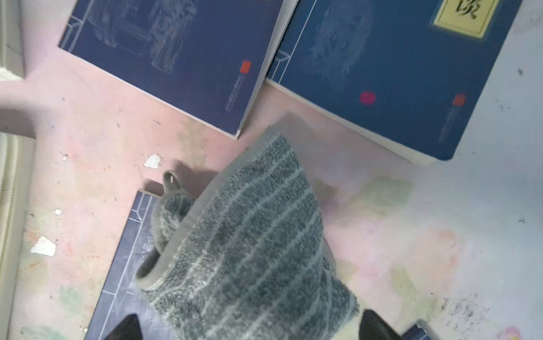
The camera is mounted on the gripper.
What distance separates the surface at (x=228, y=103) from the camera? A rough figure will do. 17 cm
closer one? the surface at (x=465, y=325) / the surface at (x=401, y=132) The surface at (x=401, y=132)
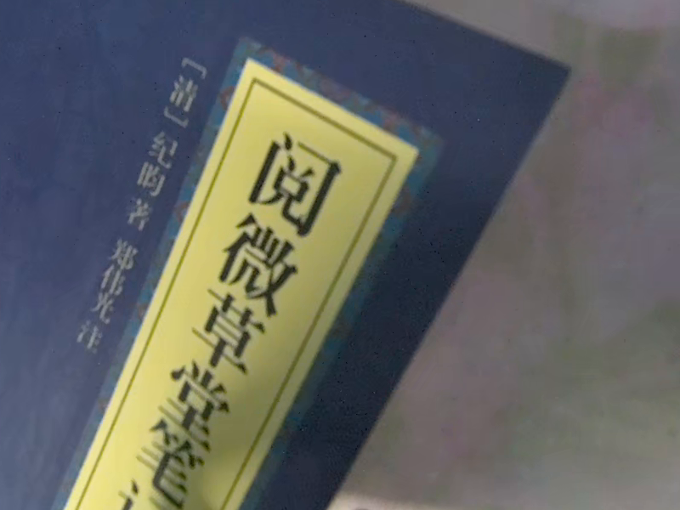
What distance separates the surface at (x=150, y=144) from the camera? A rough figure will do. 10 cm
